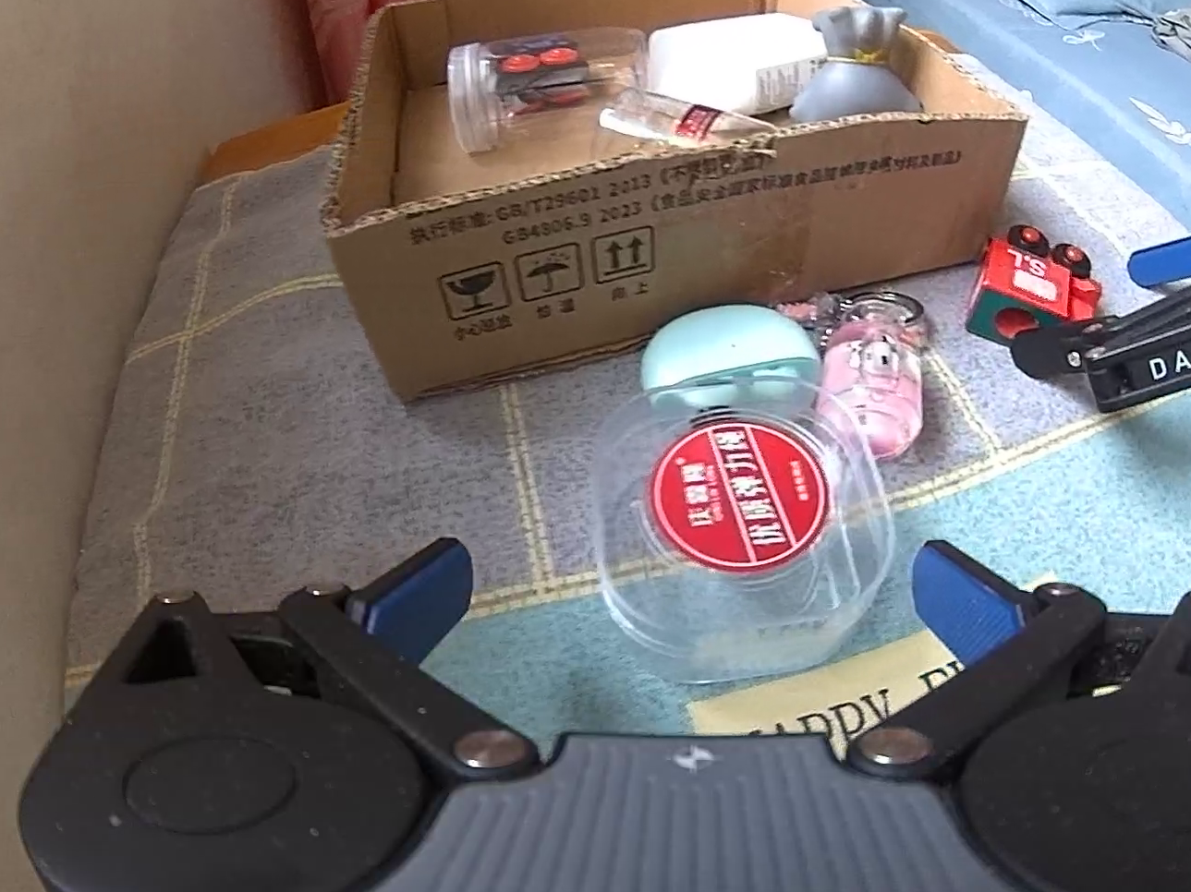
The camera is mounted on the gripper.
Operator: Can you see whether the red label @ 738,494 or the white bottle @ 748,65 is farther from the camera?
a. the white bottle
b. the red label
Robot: a
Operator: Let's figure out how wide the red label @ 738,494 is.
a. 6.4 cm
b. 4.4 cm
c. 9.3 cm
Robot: b
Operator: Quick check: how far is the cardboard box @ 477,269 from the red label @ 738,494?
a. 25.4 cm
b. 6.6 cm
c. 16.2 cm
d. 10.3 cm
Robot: d
